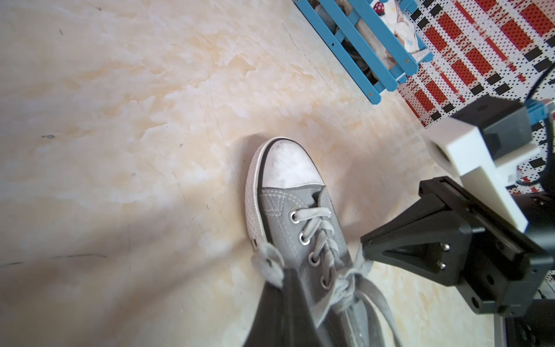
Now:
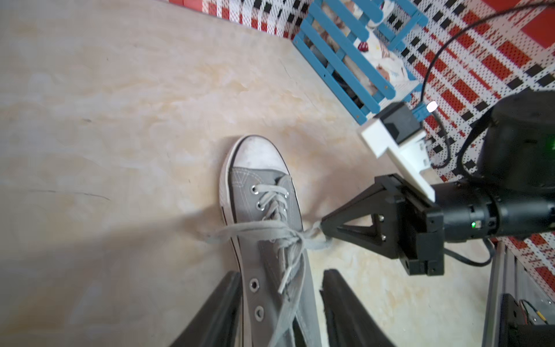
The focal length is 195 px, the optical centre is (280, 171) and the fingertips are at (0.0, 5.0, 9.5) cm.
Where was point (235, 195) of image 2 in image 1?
[272, 227]
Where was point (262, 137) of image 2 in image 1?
[289, 140]
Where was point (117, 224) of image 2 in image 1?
[125, 290]
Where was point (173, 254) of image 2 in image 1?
[204, 314]
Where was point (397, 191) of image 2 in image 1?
[466, 212]
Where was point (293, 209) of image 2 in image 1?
[337, 230]
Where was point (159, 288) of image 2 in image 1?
out of view
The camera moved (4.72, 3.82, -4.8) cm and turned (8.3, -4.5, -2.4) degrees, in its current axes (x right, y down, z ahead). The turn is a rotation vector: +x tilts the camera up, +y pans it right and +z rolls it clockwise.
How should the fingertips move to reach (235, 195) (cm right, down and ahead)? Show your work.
Same point in image 1: (272, 227)
Lens distortion: small
With the camera's turn undone = (272, 227) rotated by (-8.3, 4.5, 2.4) degrees = (284, 259)
Disparity in y = 259 − 195 = 64 px
Pixels from centre = 259 − 171 = 88 px
Depth = (focal length × move down − pixels from centre × move ahead) ÷ disparity = (195 × 3.82 − 88 × (-4.8)) ÷ 64 = (744.9 − (-422.4)) ÷ 64 = 1167.3 ÷ 64 = 18.2 cm
Right of the camera ≈ -4.2 cm
Down from the camera ≈ 2.1 cm
Offset = (right, down, depth) − fingertips = (-4.2, 2.1, 18.2) − (0.0, 5.0, 9.5) = (-4.2, -2.9, 8.7) cm
Would closing now pinch that exact spot? no
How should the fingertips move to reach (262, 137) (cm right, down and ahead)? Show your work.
Same point in image 1: (289, 140)
Lens distortion: small
With the camera's turn undone = (289, 140) rotated by (-8.3, 4.5, 2.4) degrees = (305, 169)
Disparity in x = 305 − 262 = 43 px
Pixels from centre = 305 − 280 = 25 px
Depth = (focal length × move right − pixels from centre × move ahead) ÷ disparity = (195 × 4.72 − 25 × (-4.8)) ÷ 43 = (920.4 − (-120)) ÷ 43 = 1040.4 ÷ 43 = 24.2 cm
Right of the camera ≈ -2.2 cm
Down from the camera ≈ -3.9 cm
Offset = (right, down, depth) − fingertips = (-2.2, -3.9, 24.2) − (0.0, 5.0, 9.5) = (-2.2, -8.9, 14.7) cm
Would closing now pinch that exact spot? no
